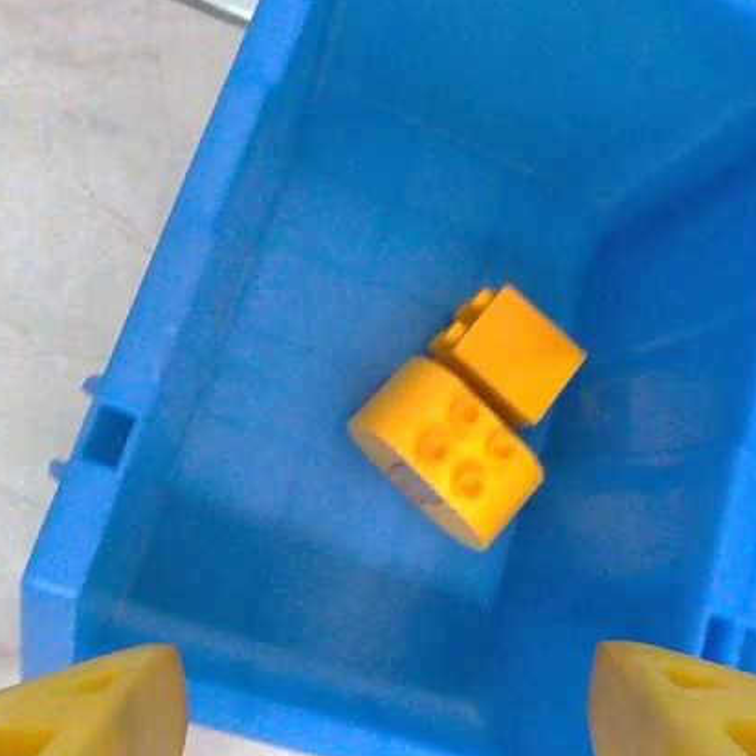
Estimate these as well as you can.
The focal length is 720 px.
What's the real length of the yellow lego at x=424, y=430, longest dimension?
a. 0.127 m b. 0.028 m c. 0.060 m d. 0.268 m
c. 0.060 m
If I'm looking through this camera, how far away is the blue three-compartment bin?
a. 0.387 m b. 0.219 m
b. 0.219 m
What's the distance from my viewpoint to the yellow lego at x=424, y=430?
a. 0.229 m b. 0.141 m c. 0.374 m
a. 0.229 m
